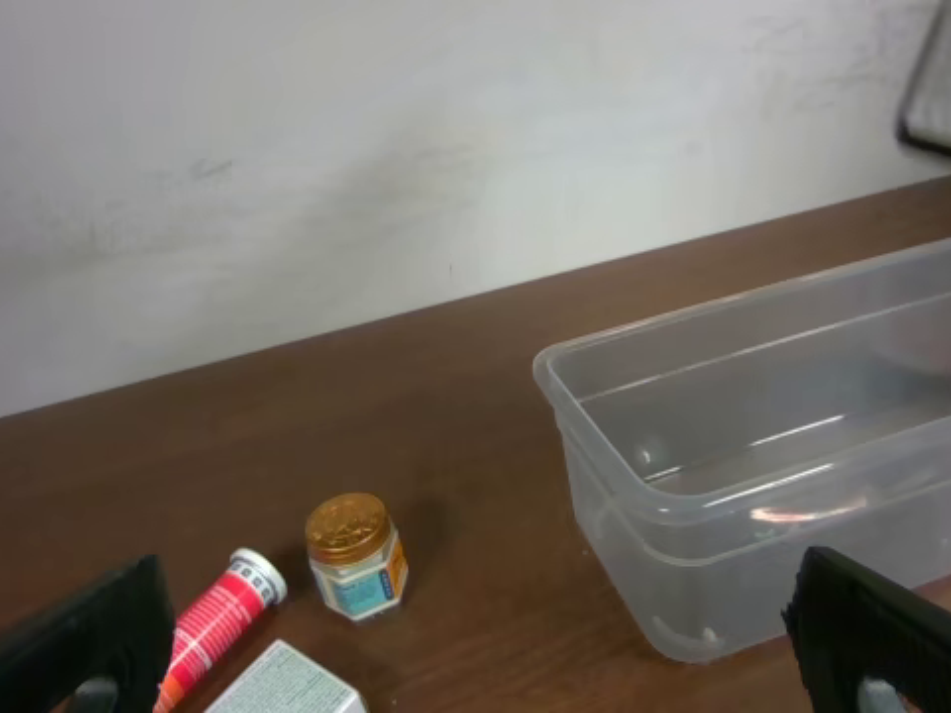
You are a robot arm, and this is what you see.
jaw alignment to the red tube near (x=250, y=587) (cm):
11.4 to the left, 16.2 down
TCP lateral offset to the jar (cm):
6.2 to the left
